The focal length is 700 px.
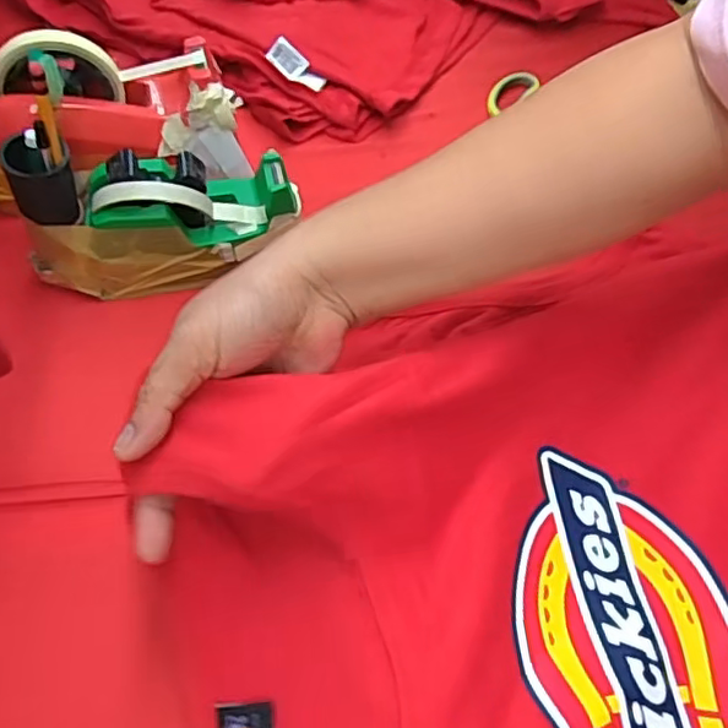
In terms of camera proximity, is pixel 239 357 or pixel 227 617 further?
pixel 227 617

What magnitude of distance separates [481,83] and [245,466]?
1.552ft

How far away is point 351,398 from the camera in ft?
1.174

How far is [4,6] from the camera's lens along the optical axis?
66.0 cm

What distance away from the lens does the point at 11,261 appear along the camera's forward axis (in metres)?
0.542

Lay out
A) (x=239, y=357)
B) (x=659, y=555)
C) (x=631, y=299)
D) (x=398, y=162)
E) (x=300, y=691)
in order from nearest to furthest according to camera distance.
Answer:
(x=239, y=357) < (x=300, y=691) < (x=659, y=555) < (x=631, y=299) < (x=398, y=162)

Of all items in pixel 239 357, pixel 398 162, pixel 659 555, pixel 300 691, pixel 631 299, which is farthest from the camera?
pixel 398 162

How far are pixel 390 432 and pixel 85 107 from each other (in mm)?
342

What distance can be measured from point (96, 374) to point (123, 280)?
0.234ft

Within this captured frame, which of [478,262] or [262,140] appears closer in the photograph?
[478,262]

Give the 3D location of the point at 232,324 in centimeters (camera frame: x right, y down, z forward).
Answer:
(-6.3, -1.9, 33.4)

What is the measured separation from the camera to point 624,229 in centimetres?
37.6

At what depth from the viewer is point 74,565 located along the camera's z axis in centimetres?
42.1

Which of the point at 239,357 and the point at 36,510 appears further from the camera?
the point at 36,510

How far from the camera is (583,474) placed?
1.482 ft

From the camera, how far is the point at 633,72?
34.8 cm

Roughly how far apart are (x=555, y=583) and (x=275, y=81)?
46.6 cm

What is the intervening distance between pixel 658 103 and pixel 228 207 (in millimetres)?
288

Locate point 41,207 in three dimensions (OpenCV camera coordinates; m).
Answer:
(-0.210, -0.102, 0.455)

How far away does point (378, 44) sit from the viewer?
647 mm

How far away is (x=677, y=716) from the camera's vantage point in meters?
0.382

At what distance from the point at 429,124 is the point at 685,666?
461 millimetres

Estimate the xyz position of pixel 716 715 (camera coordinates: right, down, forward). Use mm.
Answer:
(194, 194, 385)
